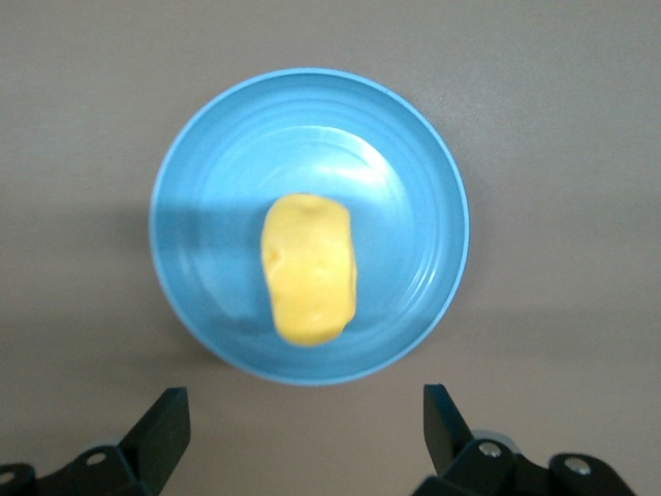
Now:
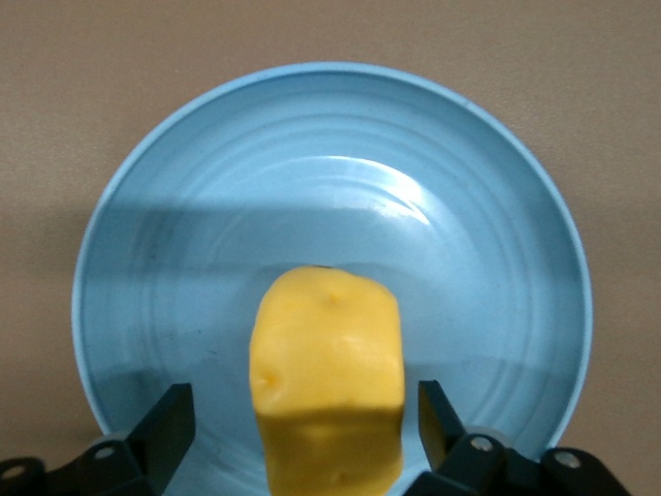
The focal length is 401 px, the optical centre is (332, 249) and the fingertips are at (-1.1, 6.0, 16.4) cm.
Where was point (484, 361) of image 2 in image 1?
[410, 258]
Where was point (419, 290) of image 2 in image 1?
[367, 213]
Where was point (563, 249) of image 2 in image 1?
[451, 182]
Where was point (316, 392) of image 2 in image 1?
[300, 261]
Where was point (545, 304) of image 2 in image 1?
[446, 219]
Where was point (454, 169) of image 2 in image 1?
[387, 133]
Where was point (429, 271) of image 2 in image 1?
[373, 200]
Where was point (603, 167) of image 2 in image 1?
[485, 130]
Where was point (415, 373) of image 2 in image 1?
[365, 269]
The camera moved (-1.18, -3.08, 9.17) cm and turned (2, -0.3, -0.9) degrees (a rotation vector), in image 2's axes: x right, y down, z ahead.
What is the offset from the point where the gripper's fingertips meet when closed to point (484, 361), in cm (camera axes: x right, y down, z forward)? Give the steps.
In image 1: (410, 258)
Lens distortion: small
With the camera's turn undone = (410, 258) rotated by (-2, 0.3, 0.9) degrees = (412, 273)
Disparity in y = 273 - 361 = -88 px
Pixels from centre = 273 - 249 = 24 px
Depth = (focal length × move down - pixels from centre × move ahead) / disparity = (401 × (-3.08) - 24 × 9.17) / (-88) = (-1235.08 - 220.08) / (-88) = -1455.16 / (-88) = 16.5 cm
Right of the camera = (x - centre x) × depth / focal length = (484 - 332) × 16.5 / 401 = 6.3 cm
Down from the camera = (y - centre y) × depth / focal length = (361 - 249) × 16.5 / 401 = 4.6 cm
From the fingertips = (right, down, depth) - fingertips = (6.3, 4.6, 16.5) - (-1.1, 6.0, 16.4) = (7.4, -1.4, 0.1) cm
If I closed now, would that point be between the fingertips? no
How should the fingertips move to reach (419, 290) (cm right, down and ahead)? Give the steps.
In image 1: (367, 213)
Lens distortion: small
With the camera's turn undone = (367, 213) rotated by (-2, 0.3, 0.9) degrees = (369, 228)
Disparity in y = 228 - 290 = -62 px
Pixels from centre = 228 - 249 = -21 px
Depth = (focal length × move down - pixels from centre × move ahead) / disparity = (401 × (-3.08) - (-21) × 9.17) / (-62) = (-1235.08 - (-192.57)) / (-62) = -1042.51 / (-62) = 16.8 cm
Right of the camera = (x - centre x) × depth / focal length = (419 - 332) × 16.8 / 401 = 3.6 cm
Down from the camera = (y - centre y) × depth / focal length = (290 - 249) × 16.8 / 401 = 1.7 cm
From the fingertips = (right, down, depth) - fingertips = (3.6, 1.7, 16.8) - (-1.1, 6.0, 16.4) = (4.7, -4.3, 0.4) cm
If I closed now, would that point be between the fingertips? no
